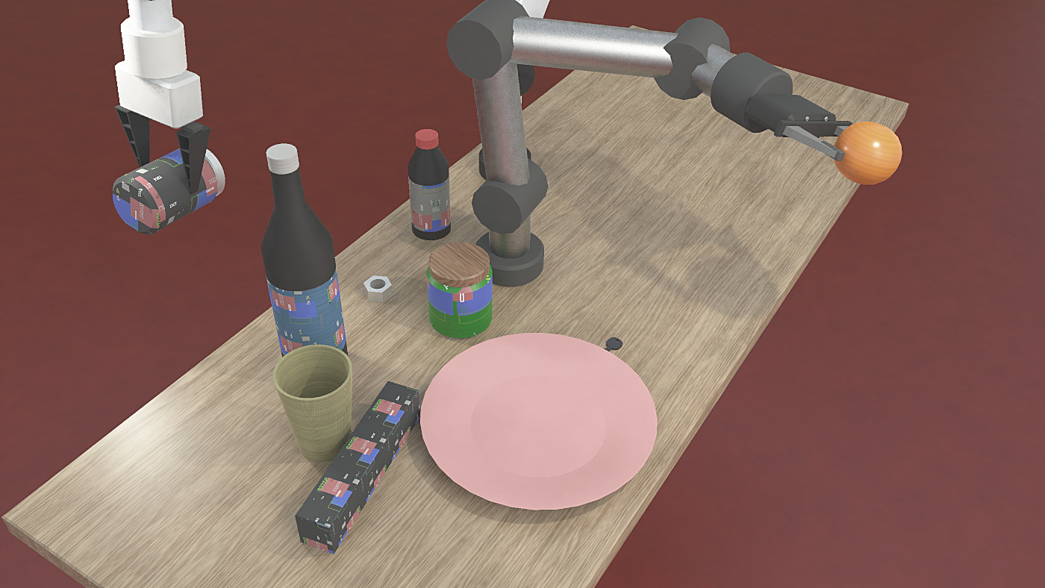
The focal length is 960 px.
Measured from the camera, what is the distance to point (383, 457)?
1.019 m

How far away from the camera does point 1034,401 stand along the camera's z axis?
2022mm

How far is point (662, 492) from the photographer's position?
1820 millimetres

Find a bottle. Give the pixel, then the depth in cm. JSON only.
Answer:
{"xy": [429, 188], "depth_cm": 129.3}

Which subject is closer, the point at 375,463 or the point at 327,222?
the point at 375,463

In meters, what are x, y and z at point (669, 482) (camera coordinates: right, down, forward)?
(0.280, 0.360, 1.840)

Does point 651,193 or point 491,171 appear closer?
point 491,171

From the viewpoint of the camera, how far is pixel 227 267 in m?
2.302

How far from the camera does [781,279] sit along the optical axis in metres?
1.300

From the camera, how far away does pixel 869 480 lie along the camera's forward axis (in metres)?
1.852

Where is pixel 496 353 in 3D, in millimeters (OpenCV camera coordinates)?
(-31, 71, 1158)

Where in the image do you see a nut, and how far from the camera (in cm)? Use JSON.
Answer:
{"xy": [378, 289], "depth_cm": 124.2}

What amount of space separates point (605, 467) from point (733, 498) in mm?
860

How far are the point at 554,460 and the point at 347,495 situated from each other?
0.229 metres

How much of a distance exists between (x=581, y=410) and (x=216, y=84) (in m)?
2.265

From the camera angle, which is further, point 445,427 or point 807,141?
point 445,427

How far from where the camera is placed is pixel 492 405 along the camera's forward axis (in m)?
1.109

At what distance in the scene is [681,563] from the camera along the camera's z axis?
170.4 cm

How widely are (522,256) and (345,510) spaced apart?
0.447 metres
